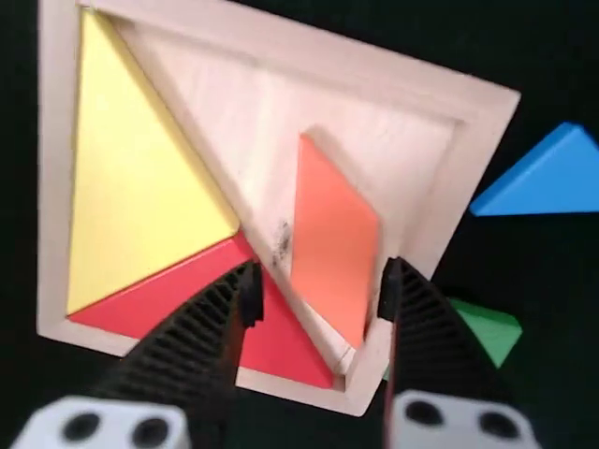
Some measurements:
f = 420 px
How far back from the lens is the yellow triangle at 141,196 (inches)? 4.9 inches
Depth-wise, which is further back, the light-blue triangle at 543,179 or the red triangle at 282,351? the red triangle
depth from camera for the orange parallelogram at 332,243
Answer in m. 0.129 meters
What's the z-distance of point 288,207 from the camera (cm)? 12.9 centimeters
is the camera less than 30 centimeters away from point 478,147 yep
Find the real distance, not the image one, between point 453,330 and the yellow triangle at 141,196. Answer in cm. 9.3 centimeters
